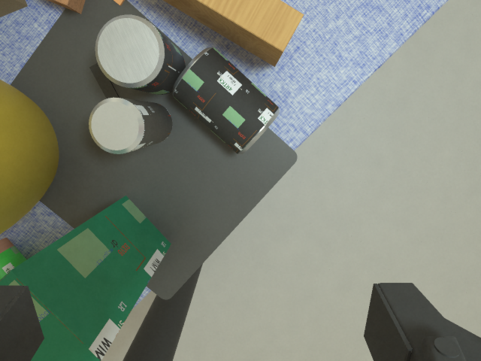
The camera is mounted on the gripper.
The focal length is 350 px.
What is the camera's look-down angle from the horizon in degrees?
80 deg
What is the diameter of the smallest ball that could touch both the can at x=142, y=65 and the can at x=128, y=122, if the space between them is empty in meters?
0.011 m
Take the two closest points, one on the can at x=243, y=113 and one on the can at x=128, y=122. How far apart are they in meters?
0.022 m
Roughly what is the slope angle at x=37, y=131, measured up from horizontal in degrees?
80 deg
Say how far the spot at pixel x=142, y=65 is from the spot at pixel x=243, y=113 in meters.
0.114 m
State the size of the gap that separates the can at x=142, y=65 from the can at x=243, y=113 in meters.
0.005 m
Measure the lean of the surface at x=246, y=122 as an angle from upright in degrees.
88 deg
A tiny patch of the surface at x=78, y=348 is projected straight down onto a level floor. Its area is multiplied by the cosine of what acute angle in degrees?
0 deg
